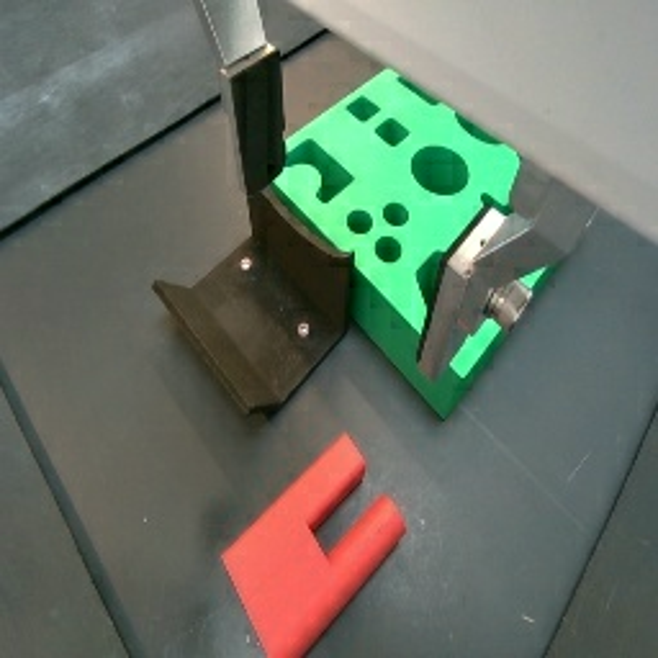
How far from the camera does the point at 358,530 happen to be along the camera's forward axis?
25.3cm

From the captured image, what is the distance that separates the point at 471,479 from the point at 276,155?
221 mm

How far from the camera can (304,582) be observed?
0.775 ft

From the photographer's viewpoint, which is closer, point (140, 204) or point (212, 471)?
point (212, 471)

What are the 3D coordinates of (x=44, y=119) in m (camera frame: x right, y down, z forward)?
(-0.276, -0.157, 0.396)

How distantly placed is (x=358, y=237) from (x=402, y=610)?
203 mm

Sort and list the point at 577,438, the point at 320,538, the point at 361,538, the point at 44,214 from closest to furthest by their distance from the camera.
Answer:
the point at 361,538 → the point at 320,538 → the point at 577,438 → the point at 44,214

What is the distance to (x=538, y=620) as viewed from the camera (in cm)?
25.0

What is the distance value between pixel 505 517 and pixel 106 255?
1.238 feet

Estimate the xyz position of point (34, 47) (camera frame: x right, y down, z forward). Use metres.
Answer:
(-0.283, -0.208, 0.392)

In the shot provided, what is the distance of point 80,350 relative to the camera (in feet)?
1.09

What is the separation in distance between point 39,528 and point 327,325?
0.23 m

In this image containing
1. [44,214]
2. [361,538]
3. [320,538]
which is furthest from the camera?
[44,214]

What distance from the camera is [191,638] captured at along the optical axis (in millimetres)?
244

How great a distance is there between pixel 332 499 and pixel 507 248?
0.19 m

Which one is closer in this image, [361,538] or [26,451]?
[361,538]

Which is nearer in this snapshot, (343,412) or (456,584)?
(456,584)

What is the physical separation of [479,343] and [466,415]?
5.3cm

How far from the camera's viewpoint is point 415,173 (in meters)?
0.39

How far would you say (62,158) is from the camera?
40.4 centimetres

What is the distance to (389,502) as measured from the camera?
259 millimetres

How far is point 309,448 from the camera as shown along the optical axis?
0.30 metres

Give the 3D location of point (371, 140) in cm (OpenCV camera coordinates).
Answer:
(4.7, -13.4, 37.8)
